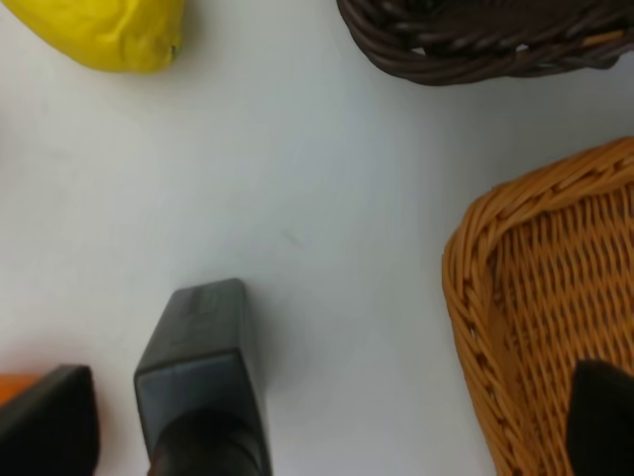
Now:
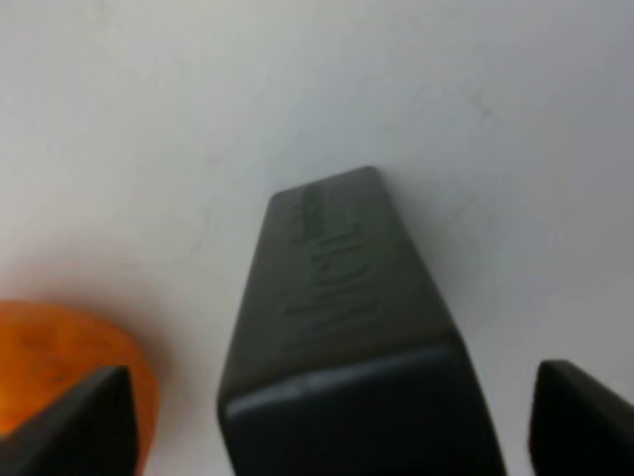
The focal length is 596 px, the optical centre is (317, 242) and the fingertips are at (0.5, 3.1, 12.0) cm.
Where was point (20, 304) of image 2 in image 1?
[9, 375]
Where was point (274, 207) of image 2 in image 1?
[172, 299]
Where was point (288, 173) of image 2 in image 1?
[183, 280]
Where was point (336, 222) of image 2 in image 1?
[206, 306]
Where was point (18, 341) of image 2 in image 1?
[10, 391]
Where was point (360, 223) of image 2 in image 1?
[218, 307]
